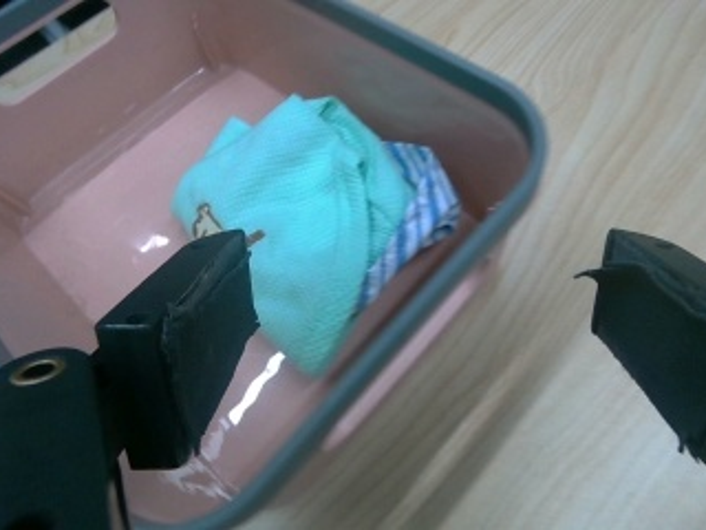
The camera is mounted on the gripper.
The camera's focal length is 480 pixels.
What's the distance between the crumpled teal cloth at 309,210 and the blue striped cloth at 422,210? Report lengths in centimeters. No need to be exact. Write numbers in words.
six centimetres
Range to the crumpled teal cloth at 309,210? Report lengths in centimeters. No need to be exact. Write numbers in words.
twenty-four centimetres
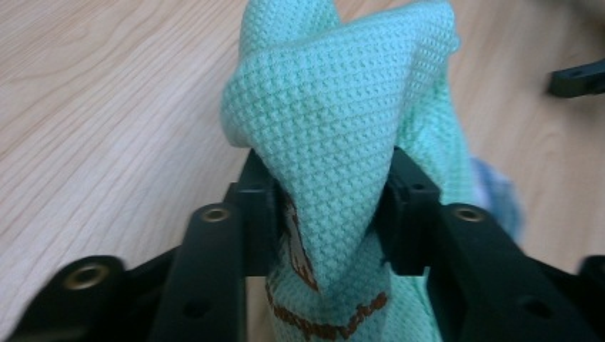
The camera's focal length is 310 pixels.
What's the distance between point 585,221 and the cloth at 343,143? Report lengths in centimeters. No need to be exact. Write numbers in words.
eighteen centimetres
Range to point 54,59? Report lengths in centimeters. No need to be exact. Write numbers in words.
fourteen centimetres
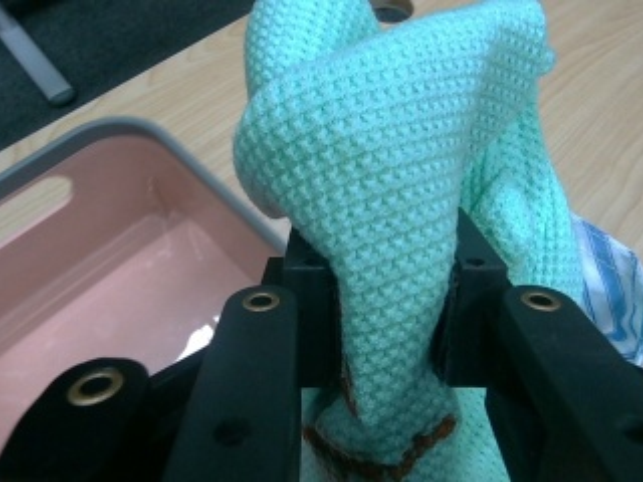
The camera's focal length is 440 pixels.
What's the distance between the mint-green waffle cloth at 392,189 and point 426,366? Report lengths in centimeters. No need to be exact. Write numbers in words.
four centimetres
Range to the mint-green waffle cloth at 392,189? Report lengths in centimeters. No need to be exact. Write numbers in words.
eight centimetres
